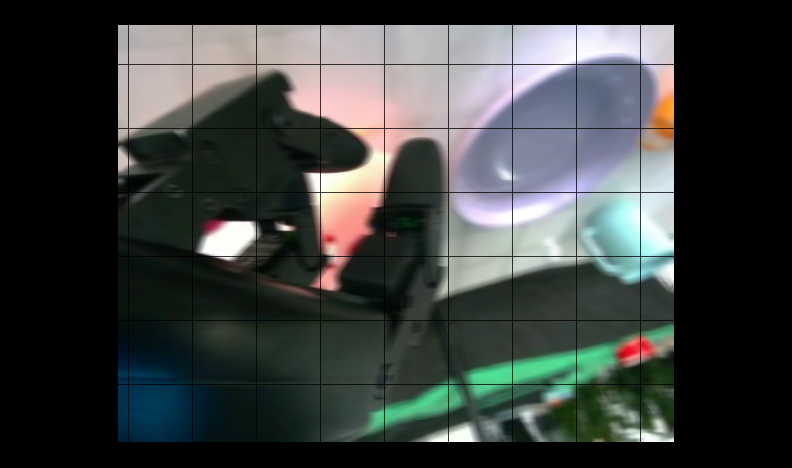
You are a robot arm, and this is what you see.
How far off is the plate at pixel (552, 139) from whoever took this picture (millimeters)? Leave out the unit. 332
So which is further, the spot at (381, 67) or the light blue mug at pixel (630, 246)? light blue mug at pixel (630, 246)
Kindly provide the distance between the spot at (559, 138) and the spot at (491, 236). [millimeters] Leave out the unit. 156
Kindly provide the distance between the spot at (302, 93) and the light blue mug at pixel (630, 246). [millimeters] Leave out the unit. 420
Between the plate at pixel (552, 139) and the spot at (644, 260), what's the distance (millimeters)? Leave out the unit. 209
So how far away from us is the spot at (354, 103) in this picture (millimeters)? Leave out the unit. 242
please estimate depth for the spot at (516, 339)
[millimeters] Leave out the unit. 864
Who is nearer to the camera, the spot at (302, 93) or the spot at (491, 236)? spot at (302, 93)
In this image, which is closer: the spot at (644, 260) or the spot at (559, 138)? spot at (559, 138)
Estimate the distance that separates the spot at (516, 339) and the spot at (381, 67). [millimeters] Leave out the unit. 800
